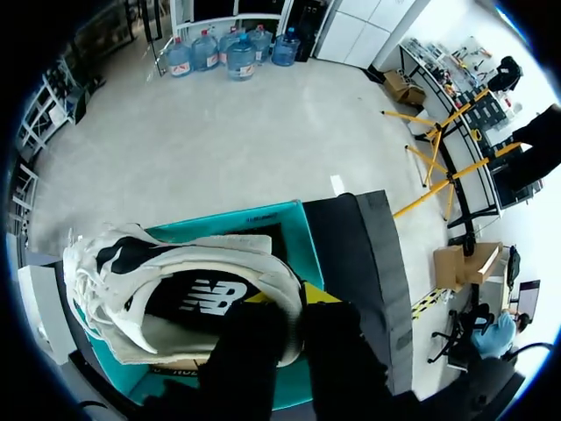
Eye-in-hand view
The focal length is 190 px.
What's the distance to pixel x=302, y=146 from the camera position? Round it.
132 centimeters
what is distance of pixel x=233, y=189 to the camera
Round it.
113 centimeters
What depth does the camera see pixel x=308, y=142 at? Round it.
134 centimeters
Please give distance of pixel x=204, y=142 from pixel x=172, y=91. Round it.
86 centimeters
